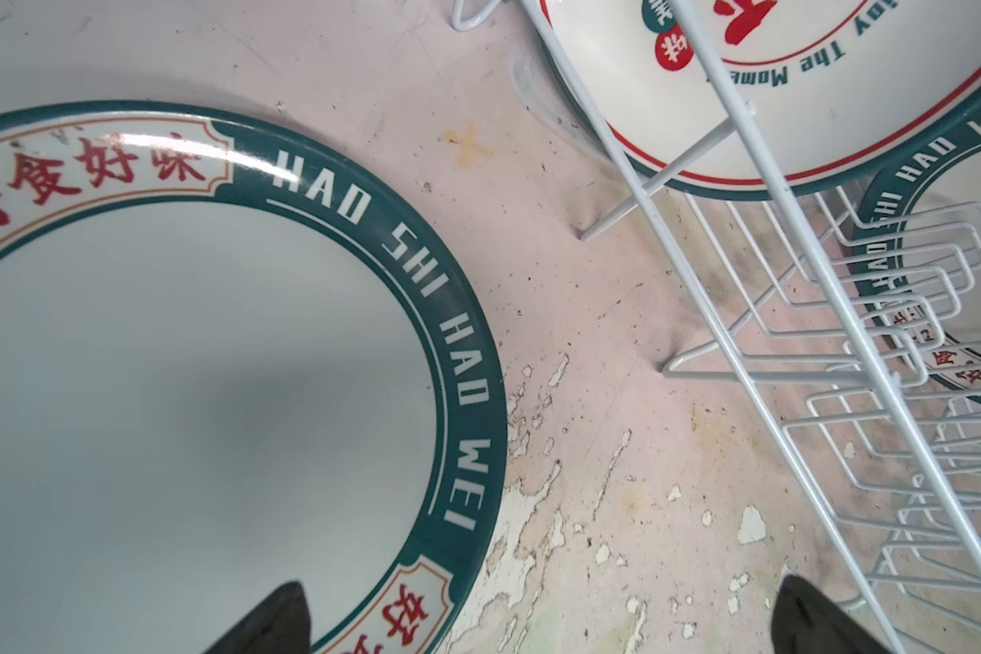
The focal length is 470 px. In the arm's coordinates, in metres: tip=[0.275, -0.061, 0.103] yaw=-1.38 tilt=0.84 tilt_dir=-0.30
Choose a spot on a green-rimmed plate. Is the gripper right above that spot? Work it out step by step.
Green-rimmed plate: at (193, 408)
Where the gripper would land: (427, 543)
Error right in the image ≈ -0.074 m
Error up in the image ≈ 0.041 m
Image right, in the arm's axes = (cos(yaw), sin(yaw)) = (cos(-1.38), sin(-1.38)) = (0.190, -0.982)
Image up, in the arm's axes = (-sin(yaw), cos(yaw)) = (0.982, 0.190)
Move = error right · image right + error up · image up = -0.074 · (0.190, -0.982) + 0.041 · (0.982, 0.190) = (0.026, 0.080) m
Target = tip + move = (0.275, -0.061) + (0.026, 0.080) = (0.301, 0.019) m
Distance to move = √(0.026² + 0.080²) = 0.084 m
Lined up (within 0.02 m)? 0.084 ≥ 0.02, so no
